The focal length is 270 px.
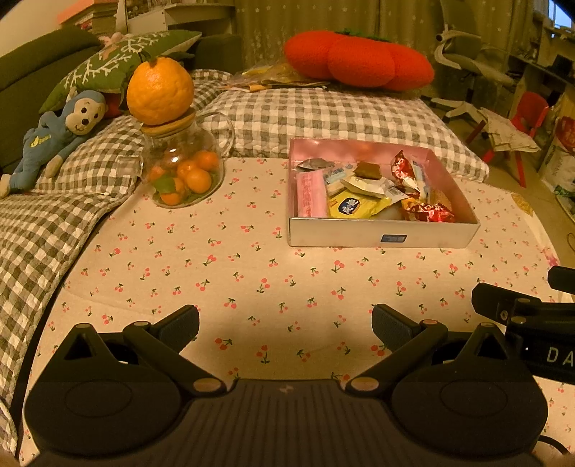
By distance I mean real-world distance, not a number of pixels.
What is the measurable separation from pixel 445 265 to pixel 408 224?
80mm

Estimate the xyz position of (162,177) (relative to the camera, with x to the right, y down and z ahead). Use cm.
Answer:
(-17.8, -9.5, 35.1)

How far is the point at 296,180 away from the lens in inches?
13.68

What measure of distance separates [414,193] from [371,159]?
0.386ft

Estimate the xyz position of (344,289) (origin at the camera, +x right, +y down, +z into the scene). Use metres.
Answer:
(0.065, 0.049, 0.282)

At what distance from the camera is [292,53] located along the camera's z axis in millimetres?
492

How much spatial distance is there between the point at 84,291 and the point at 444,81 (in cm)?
235.3

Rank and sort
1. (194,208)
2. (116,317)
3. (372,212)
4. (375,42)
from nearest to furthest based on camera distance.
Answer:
(116,317), (372,212), (194,208), (375,42)

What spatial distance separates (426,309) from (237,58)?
918 millimetres

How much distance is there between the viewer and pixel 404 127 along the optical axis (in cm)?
42.6

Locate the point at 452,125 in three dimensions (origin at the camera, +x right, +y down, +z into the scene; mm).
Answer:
(1124, -794, 1410)

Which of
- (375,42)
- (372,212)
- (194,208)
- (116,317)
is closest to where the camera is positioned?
(116,317)

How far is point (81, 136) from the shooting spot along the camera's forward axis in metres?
0.452

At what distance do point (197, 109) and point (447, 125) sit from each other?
5.270ft

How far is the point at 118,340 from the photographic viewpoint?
0.076 meters

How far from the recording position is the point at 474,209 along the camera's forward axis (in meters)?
0.367

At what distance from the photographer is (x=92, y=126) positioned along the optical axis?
1.503ft

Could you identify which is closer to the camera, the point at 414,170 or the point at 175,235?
the point at 175,235

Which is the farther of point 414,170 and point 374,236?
point 414,170

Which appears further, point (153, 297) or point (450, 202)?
point (450, 202)

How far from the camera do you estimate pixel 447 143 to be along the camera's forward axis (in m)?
0.418

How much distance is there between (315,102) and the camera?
46.8 cm

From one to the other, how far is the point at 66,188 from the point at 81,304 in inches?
12.10
